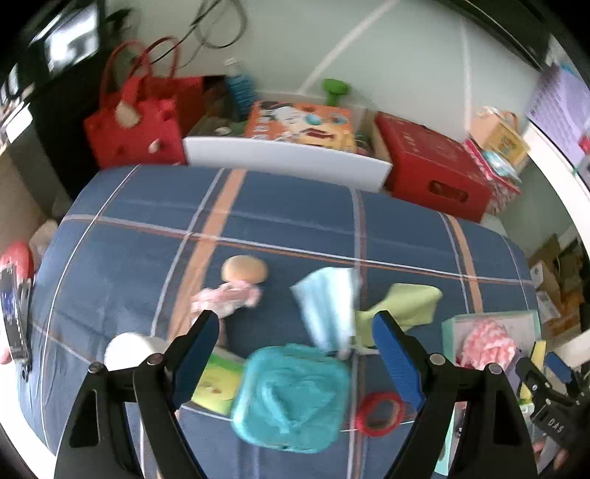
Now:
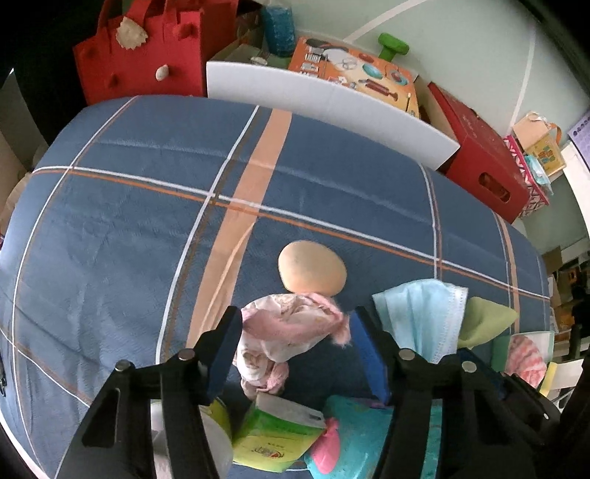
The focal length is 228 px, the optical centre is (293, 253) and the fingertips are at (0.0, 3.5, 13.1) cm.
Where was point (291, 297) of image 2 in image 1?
[226, 284]
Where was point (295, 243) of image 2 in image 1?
[235, 256]
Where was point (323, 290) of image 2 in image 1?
[247, 279]
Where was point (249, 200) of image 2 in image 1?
[212, 234]
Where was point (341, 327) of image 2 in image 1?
[248, 295]
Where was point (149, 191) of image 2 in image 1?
[151, 233]
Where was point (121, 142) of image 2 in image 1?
[131, 201]
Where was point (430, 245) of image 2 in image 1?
[352, 250]
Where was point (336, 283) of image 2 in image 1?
[259, 276]
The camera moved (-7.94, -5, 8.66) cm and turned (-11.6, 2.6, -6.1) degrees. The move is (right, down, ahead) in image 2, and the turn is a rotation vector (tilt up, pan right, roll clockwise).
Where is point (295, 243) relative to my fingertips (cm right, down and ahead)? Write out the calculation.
Same point in image 1: (235, 256)
Lens distortion: small
Without the rotation = (235, 256) rotated by (11.6, -2.6, 6.1) degrees = (225, 202)
Parallax in x = 225 − 295 = -70 px
Pixels from centre = 225 − 293 = -68 px
Depth = (focal length × move right − pixels from centre × move ahead) / parallax = (228 × (-7.94) − (-68) × 8.66) / (-70) = (-1810.32 − (-588.88)) / (-70) = -1221.44 / (-70) = 17.4 cm
Right of the camera = (x − centre x) × depth / focal length = (295 − 293) × 17.4 / 228 = 0.2 cm
Down from the camera = (y − centre y) × depth / focal length = (243 − 253) × 17.4 / 228 = -0.8 cm
From the fingertips = (right, down, depth) − fingertips = (0.2, -0.8, 17.4) − (0.0, 3.5, 13.1) = (0.2, -4.3, 4.3) cm
Between the fingers? no
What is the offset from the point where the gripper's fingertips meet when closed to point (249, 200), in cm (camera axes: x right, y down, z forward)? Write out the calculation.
Same point in image 1: (212, 234)
Lens distortion: too large to triangulate
Depth by eye ≈ 18.8 cm
Right of the camera ≈ -3.8 cm
Down from the camera ≈ -4.5 cm
From the fingertips = (right, down, depth) − fingertips = (-3.8, -4.5, 18.8) − (0.0, 3.5, 13.1) = (-3.8, -8.0, 5.7) cm
Between the fingers? no
